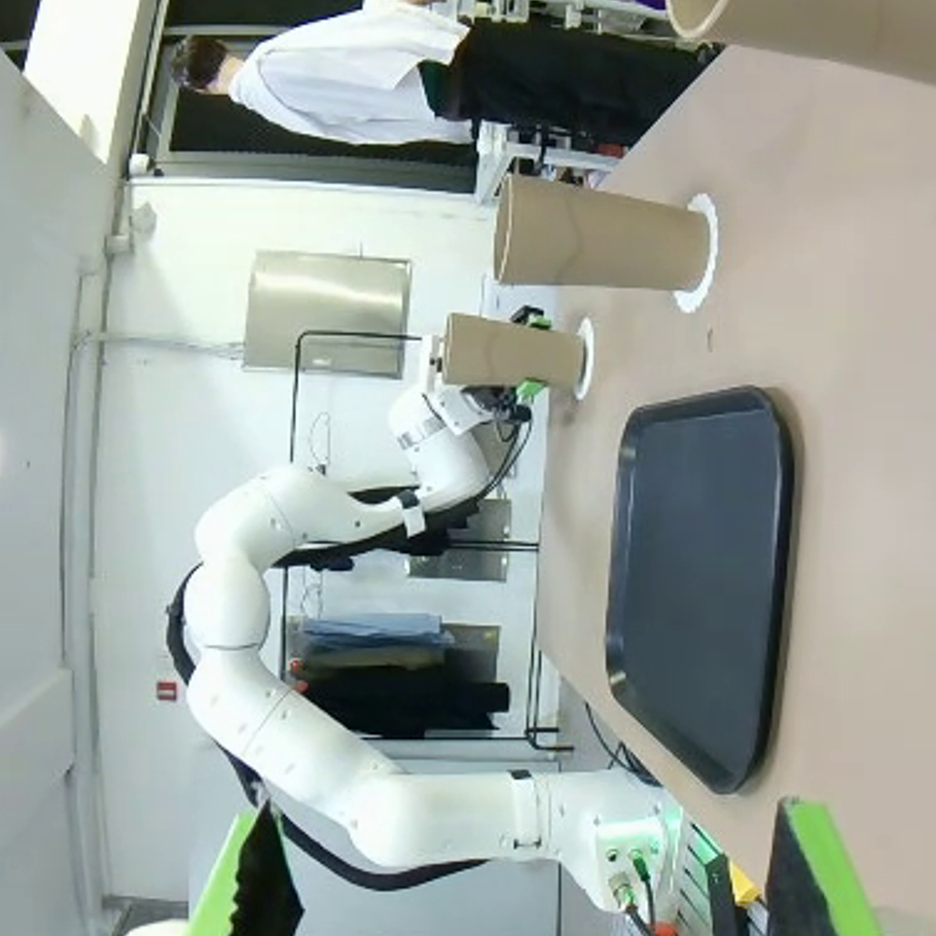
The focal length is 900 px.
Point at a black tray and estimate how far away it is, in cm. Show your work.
Location: (696, 602)
Edge pixels: (684, 763), (713, 394)
Apparent size = sqrt((713 - 684)^2 + (763 - 394)^2) = 370 px
Real size: about 26.3 cm
Depth = focal length * real size / apparent size = 900 * 26.3 / 370 = 64.0 cm
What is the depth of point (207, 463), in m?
4.193
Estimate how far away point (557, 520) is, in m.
1.130
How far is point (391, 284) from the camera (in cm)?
430.7
